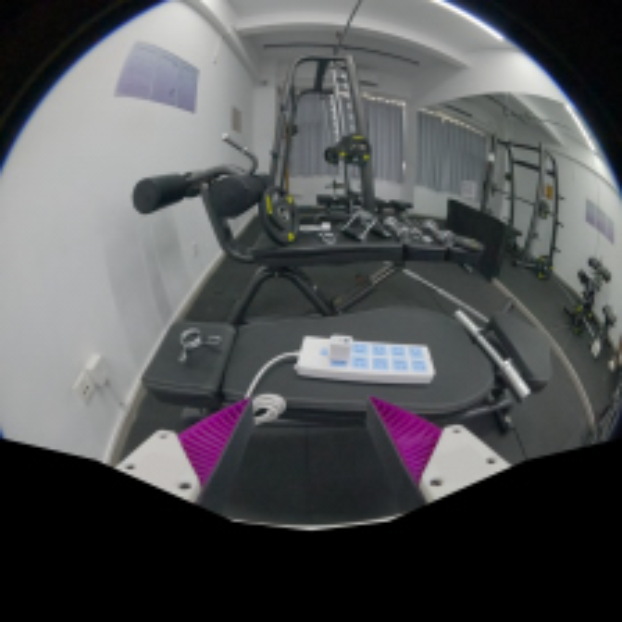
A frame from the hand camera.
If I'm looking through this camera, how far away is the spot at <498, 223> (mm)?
1834 mm

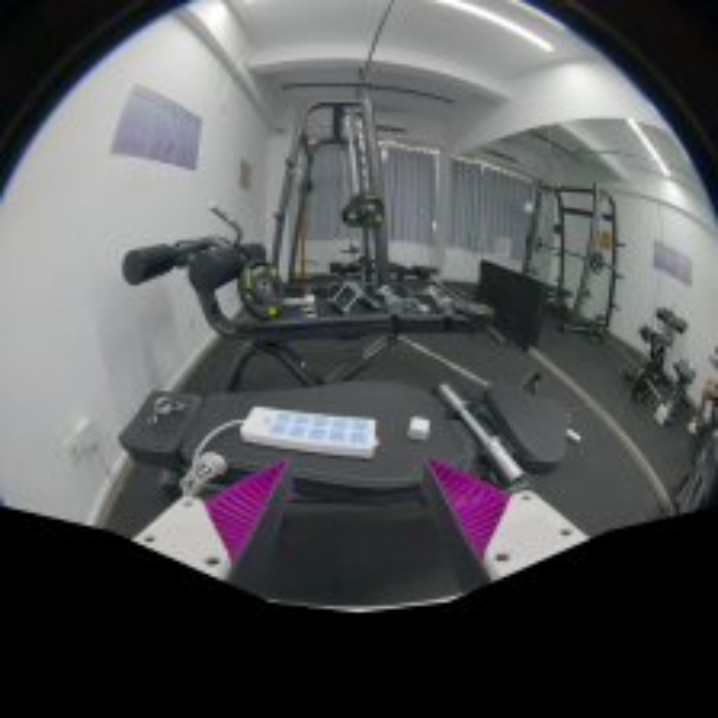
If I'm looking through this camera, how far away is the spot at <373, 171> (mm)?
2023 mm

